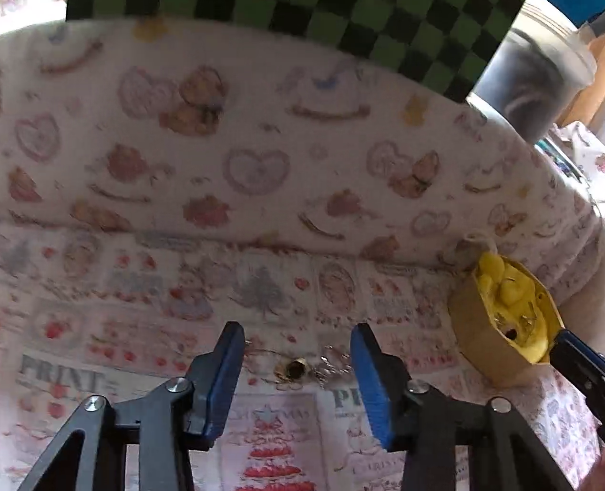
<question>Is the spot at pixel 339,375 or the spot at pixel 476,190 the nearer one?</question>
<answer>The spot at pixel 339,375.</answer>
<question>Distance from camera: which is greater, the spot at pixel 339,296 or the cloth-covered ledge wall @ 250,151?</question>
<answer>My answer is the spot at pixel 339,296.</answer>
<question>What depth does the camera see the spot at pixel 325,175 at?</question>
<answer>About 162 millimetres.</answer>
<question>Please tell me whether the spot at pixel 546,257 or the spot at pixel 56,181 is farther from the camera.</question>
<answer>The farther one is the spot at pixel 546,257.</answer>
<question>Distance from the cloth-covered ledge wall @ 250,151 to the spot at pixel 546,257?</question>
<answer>About 365 millimetres.</answer>
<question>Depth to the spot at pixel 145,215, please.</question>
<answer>161 millimetres from the camera.</answer>
